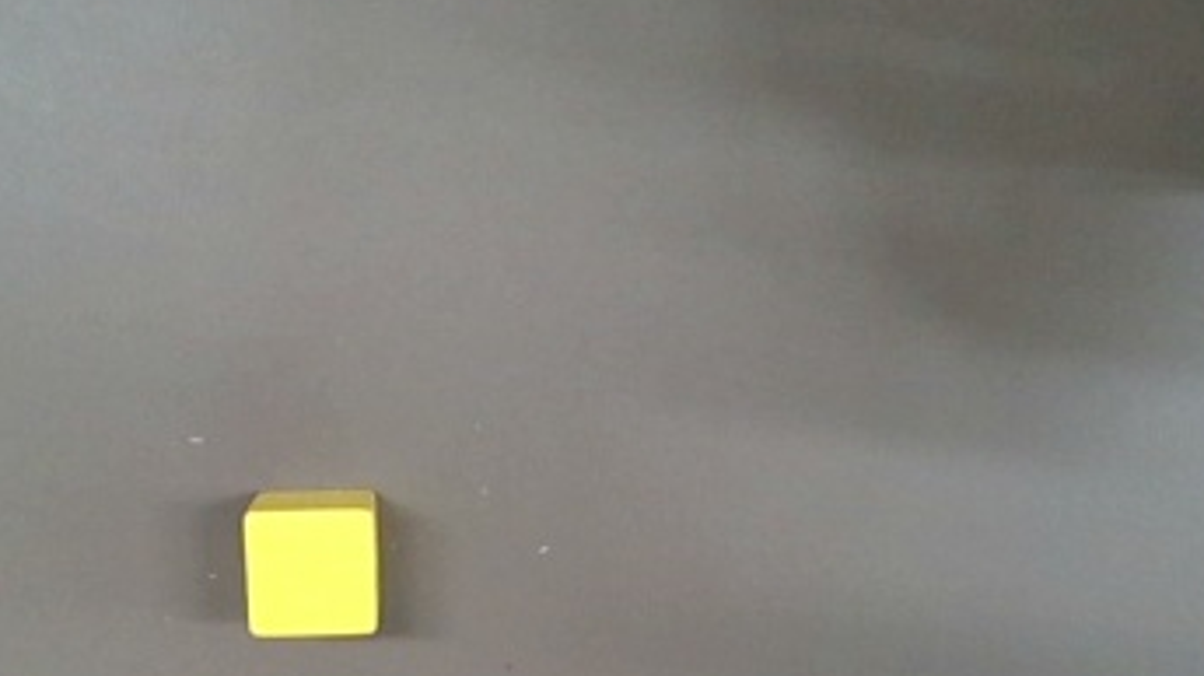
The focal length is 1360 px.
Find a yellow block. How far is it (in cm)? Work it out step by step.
Location: (313, 541)
Edges: (313, 492), (313, 635)
Span in pixels = 635 - 492 = 143 px
Physical span ≈ 5.5 cm
Distance from the camera = focal length × physical span / span in pixels = 1360 × 5.5 / 143 = 52.3 cm
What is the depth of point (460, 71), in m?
0.533
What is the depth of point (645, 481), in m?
0.563
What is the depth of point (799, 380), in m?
0.555
